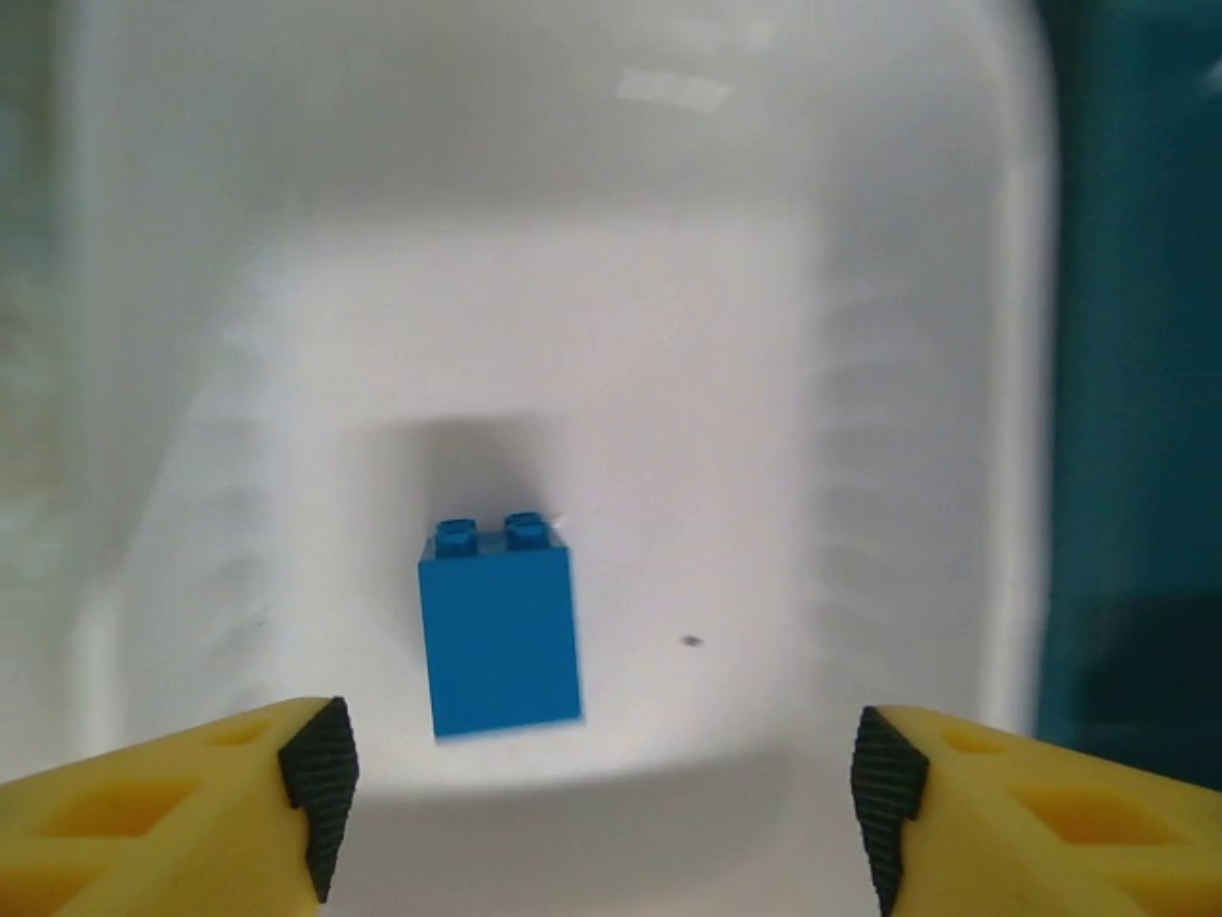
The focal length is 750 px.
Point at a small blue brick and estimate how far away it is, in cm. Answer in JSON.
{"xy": [493, 587], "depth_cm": 15.3}
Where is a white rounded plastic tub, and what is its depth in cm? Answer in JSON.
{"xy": [669, 276], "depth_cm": 18.7}
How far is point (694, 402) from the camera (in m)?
0.191
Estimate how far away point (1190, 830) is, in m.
0.062
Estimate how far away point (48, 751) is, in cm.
17.2
